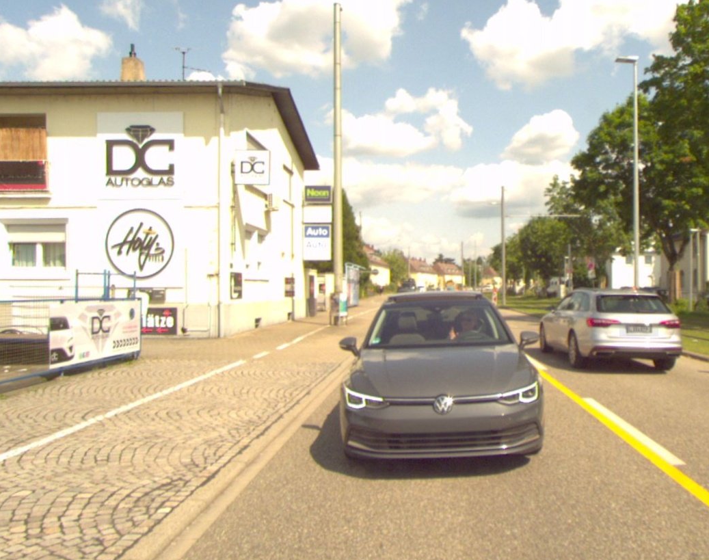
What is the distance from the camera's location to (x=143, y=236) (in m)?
18.8

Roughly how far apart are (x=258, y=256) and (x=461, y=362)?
16.3m

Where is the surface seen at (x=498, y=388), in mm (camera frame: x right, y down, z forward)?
(1227, 904, 5042)

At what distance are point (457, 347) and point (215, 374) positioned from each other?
6320 millimetres

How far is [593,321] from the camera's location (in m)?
9.81

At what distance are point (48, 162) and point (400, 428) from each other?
57.5 feet

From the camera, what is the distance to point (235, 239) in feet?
62.1

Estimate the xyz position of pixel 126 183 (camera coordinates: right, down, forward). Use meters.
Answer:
(-6.32, -2.75, 18.85)

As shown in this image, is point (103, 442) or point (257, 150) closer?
point (103, 442)

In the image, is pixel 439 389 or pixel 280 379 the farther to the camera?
pixel 280 379

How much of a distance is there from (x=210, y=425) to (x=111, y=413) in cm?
162

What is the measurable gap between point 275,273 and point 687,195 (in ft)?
80.0

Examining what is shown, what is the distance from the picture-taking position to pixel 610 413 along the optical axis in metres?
7.48

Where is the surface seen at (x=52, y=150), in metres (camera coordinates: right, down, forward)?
(-8.44, -3.68, 19.16)

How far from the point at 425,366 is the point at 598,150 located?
1458 inches

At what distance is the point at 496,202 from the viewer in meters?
51.6

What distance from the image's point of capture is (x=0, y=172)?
1903 cm

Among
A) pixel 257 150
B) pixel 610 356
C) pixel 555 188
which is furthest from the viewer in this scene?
pixel 555 188

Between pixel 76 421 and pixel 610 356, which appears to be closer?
pixel 76 421

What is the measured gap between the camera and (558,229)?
67.7 metres

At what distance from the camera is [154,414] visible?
8385mm

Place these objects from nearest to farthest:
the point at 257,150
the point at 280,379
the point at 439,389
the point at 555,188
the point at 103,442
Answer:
the point at 439,389, the point at 103,442, the point at 280,379, the point at 257,150, the point at 555,188

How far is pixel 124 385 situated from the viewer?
10.8 m
